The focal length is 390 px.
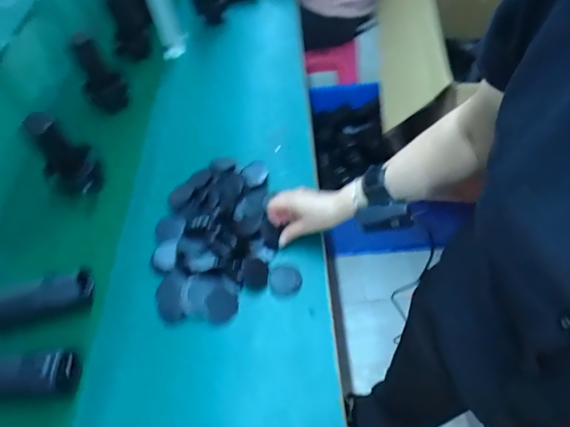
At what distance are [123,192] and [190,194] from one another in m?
0.754

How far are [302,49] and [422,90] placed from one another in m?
0.503

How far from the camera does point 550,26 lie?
0.217 m

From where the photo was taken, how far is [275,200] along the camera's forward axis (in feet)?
1.974

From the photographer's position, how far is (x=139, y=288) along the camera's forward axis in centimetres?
59.7

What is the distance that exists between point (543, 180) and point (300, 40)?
4.650 feet

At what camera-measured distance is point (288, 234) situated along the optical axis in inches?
23.60

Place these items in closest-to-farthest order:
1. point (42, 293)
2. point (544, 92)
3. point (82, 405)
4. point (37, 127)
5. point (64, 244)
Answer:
point (544, 92) → point (82, 405) → point (42, 293) → point (37, 127) → point (64, 244)

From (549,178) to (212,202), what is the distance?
1.727ft

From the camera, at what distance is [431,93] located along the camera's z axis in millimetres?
1270

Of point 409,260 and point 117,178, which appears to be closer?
point 117,178

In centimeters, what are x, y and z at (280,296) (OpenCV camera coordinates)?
(-0.7, 12.6, 59.0)

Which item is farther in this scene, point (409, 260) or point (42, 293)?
point (409, 260)

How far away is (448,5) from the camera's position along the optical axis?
1263 mm

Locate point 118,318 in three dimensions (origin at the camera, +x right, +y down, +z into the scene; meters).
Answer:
(-0.250, 0.159, 0.577)

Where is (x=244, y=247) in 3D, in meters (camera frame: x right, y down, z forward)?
(-0.063, 0.052, 0.589)

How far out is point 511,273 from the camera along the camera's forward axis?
25.0 centimetres

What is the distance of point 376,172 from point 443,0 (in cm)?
101.0

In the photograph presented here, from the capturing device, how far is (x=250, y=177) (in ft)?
2.312

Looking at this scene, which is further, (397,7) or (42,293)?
(397,7)

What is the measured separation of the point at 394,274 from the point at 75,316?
1130 millimetres

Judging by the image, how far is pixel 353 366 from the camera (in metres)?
1.188

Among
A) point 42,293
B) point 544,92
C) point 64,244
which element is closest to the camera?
point 544,92
